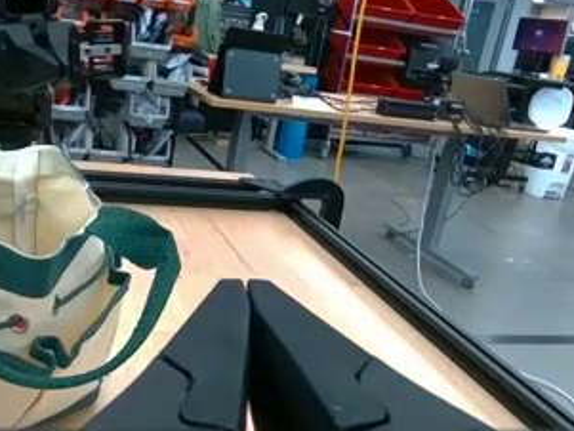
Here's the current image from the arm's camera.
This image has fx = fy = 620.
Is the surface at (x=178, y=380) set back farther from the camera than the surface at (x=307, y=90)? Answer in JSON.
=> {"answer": false}
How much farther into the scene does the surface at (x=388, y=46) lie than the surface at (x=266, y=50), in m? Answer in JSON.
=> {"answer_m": 2.58}
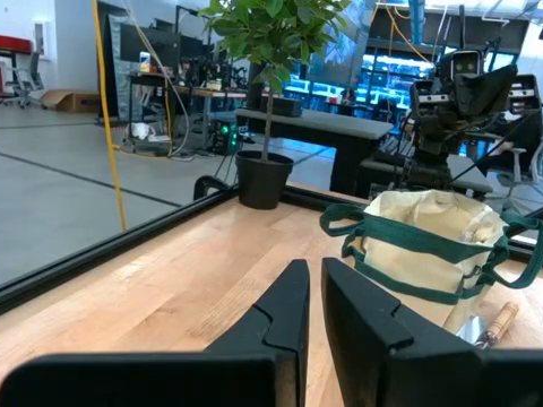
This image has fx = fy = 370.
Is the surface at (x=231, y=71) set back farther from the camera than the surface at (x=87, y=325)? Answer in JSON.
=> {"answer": true}
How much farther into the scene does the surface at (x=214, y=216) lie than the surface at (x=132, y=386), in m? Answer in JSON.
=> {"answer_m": 0.63}
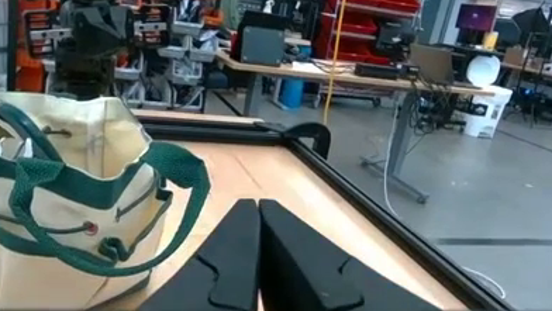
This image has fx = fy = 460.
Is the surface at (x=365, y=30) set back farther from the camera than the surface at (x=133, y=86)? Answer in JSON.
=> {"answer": true}
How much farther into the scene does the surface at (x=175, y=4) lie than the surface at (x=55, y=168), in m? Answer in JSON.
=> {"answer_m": 1.94}
